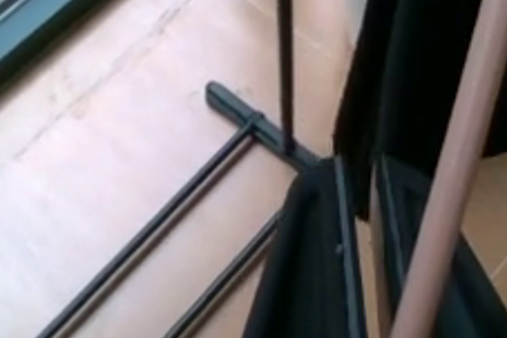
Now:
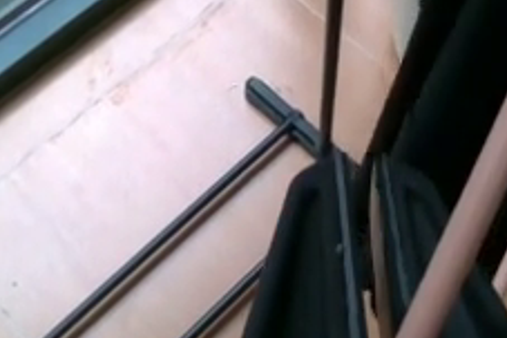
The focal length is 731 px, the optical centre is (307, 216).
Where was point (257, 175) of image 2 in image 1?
[223, 178]
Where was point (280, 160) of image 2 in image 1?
[245, 161]
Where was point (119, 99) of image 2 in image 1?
[80, 113]
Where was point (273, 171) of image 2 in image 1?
[239, 173]
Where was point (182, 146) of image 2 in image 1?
[145, 155]
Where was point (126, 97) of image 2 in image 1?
[86, 110]
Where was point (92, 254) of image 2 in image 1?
[63, 267]
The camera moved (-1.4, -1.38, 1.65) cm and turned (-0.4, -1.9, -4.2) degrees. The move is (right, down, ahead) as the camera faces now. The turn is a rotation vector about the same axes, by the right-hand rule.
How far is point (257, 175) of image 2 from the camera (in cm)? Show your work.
Same point in image 1: (223, 178)
Lens distortion: small
With the camera's turn undone = (223, 178) rotated by (0.4, 1.9, 4.2) degrees = (251, 168)
Shift in y = 168 - 175 = -7 px, too small to triangulate
Estimated depth: about 121.3 cm
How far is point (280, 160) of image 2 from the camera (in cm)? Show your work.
Same point in image 1: (245, 161)
Lens distortion: small
With the camera's turn undone = (245, 161) rotated by (0.4, 1.9, 4.2) degrees = (274, 152)
Shift in y = 152 - 160 = -8 px, too small to triangulate
Estimated depth: about 122.2 cm
